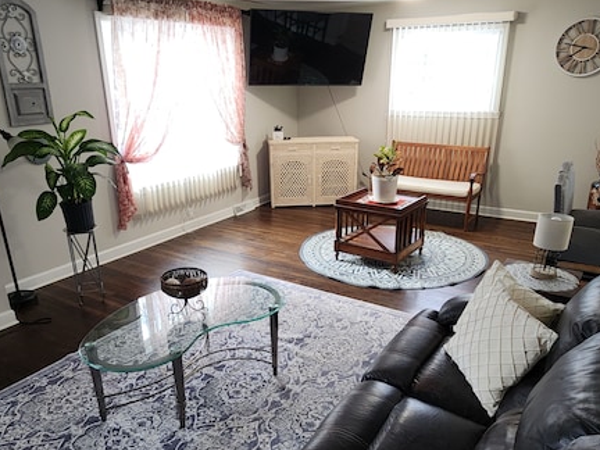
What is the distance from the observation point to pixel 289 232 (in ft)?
17.1

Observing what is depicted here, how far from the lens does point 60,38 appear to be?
150 inches

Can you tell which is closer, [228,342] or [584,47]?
[228,342]

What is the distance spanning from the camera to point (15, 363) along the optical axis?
2841 millimetres

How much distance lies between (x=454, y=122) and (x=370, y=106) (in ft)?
3.74

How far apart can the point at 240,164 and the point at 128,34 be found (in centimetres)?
201

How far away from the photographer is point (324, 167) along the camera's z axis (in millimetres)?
6098

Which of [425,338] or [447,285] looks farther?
[447,285]

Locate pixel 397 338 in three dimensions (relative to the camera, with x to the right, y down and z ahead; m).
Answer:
(0.47, 0.55, 2.23)

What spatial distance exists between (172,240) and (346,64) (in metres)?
3.09

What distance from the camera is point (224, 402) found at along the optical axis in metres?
2.47

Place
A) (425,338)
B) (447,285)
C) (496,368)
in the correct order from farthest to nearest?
(447,285)
(425,338)
(496,368)

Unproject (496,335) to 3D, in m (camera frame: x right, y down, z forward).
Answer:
(0.78, 0.44, 1.85)

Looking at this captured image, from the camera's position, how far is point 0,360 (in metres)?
2.87

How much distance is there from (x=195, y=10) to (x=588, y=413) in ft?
15.9

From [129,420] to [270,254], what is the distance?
2.41 m

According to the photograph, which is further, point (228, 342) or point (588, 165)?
point (588, 165)

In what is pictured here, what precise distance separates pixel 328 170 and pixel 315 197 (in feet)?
1.29

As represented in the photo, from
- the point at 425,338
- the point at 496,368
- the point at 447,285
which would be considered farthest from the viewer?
the point at 447,285

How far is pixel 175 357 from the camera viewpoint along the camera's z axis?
6.97 ft

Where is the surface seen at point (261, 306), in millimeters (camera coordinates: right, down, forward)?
(-215, 461, 2601)

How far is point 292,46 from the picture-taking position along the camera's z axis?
5862mm

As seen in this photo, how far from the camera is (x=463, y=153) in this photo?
5.59m
